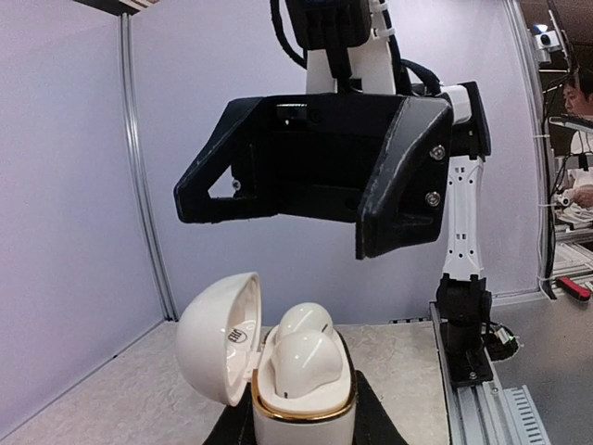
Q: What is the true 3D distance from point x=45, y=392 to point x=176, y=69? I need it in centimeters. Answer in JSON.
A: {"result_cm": 85.3}
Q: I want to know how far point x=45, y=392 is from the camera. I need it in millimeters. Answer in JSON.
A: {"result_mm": 482}
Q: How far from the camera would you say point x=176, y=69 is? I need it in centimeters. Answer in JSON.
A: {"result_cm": 77.7}
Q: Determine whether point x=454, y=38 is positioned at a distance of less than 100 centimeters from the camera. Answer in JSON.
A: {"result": true}
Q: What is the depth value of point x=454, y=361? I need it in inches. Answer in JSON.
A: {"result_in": 18.6}
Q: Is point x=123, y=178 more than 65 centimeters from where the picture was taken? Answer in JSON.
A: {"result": true}
